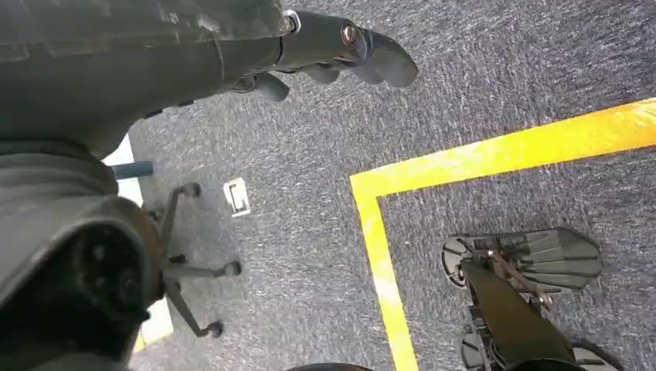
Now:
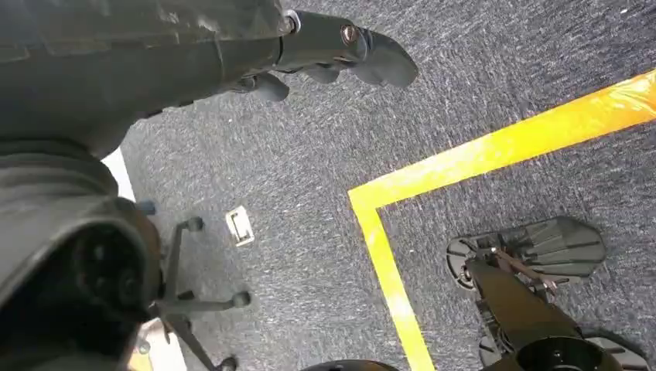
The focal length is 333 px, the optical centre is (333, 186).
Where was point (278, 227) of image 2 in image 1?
[276, 203]
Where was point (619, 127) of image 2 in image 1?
[637, 145]
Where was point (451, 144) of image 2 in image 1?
[461, 142]
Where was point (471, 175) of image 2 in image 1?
[477, 176]
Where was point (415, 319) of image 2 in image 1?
[402, 309]
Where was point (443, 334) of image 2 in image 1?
[428, 326]
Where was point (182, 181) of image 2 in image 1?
[183, 145]
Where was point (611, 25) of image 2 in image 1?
[647, 37]
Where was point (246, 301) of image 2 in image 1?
[236, 271]
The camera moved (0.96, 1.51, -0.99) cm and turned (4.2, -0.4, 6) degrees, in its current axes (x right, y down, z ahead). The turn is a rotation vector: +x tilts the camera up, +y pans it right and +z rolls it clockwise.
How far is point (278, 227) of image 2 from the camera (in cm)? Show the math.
In image 1: (276, 203)
Lens distortion: small
Without the rotation = (276, 203) rotated by (-4.2, 0.4, -6) degrees = (281, 233)
Shift in y = 233 − 227 = 6 px, too small to triangulate
Depth by eye ≈ 88.6 cm
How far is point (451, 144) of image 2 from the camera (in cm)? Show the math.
In image 1: (461, 142)
Lens distortion: small
Without the rotation = (461, 142) rotated by (-4.2, 0.4, -6) degrees = (459, 153)
Shift in y = 153 − 144 = 9 px, too small to triangulate
Depth by eye ≈ 56.5 cm
